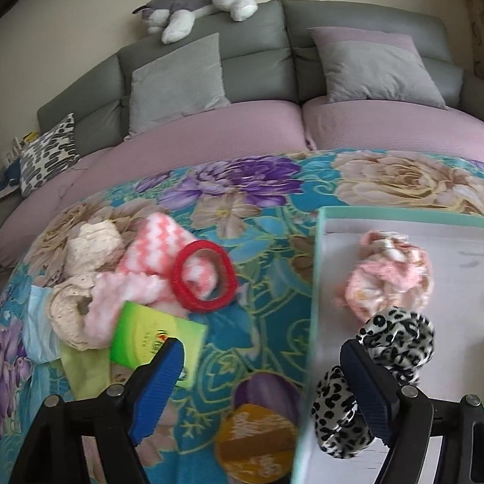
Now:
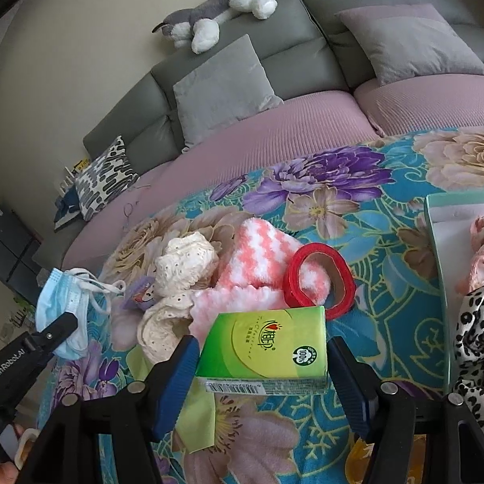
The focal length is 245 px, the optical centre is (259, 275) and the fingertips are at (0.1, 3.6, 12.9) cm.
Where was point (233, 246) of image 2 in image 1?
[136, 236]
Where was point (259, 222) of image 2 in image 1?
[162, 216]
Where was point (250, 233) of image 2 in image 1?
[151, 226]
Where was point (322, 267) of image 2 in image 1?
[211, 263]
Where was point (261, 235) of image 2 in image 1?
[160, 228]
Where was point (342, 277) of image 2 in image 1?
[225, 274]
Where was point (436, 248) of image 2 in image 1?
[320, 255]
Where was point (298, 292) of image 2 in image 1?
[181, 283]
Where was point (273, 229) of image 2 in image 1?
[173, 225]
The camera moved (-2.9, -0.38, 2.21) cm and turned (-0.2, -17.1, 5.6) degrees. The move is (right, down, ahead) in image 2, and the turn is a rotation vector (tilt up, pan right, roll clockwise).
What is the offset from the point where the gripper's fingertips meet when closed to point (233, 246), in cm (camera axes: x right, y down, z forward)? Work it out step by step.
Match in image 1: (136, 236)
Lens distortion: too large to triangulate
Depth by eye ≈ 19.4 cm
Right of the camera = (x - centre x) · depth / focal length = (233 - 259) · 19.4 / 245 = -2.1 cm
Down from the camera = (y - centre y) · depth / focal length = (246 - 275) · 19.4 / 245 = -2.3 cm
From the fingertips = (right, down, depth) - fingertips = (-2.1, -2.3, 19.4) - (0.1, 3.6, 12.9) = (-2.2, -5.9, 6.5) cm
If I closed now, would that point be between the fingertips? no
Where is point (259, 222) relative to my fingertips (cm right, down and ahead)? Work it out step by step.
Match in image 1: (162, 216)
Lens distortion: too large to triangulate
Depth by eye ≈ 19.9 cm
Right of the camera = (x - centre x) · depth / focal length = (259 - 259) · 19.9 / 245 = 0.0 cm
Down from the camera = (y - centre y) · depth / focal length = (222 - 275) · 19.9 / 245 = -4.3 cm
From the fingertips = (right, down, depth) - fingertips = (0.0, -4.3, 19.9) - (0.1, 3.6, 12.9) = (-0.1, -7.9, 7.0) cm
If I closed now, would that point be between the fingertips? no
